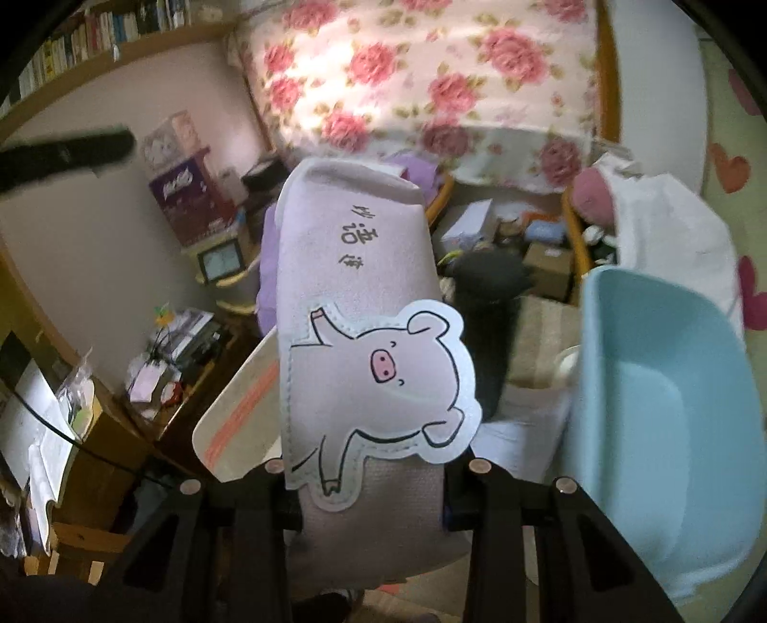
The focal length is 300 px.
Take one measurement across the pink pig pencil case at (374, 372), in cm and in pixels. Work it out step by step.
Physical size ≈ 5.1 cm
Endpoints: (280, 377), (453, 369)
Size in pixels = √((453 - 280)² + (377 - 369)²) = 173 px
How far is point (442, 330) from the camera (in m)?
0.090
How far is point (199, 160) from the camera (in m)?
0.708
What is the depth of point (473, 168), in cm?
88.4
